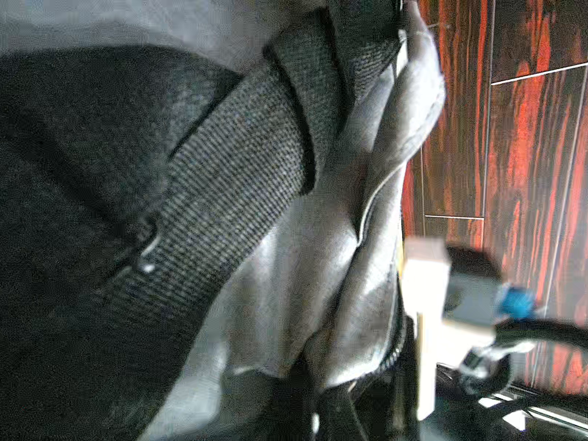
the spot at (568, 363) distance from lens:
49.6 cm
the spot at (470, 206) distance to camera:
48.8 cm
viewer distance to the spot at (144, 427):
7.6 cm
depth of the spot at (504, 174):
43.7 cm
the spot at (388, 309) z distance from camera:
9.6 cm
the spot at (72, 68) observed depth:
5.3 cm
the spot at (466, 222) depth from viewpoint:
50.7 cm
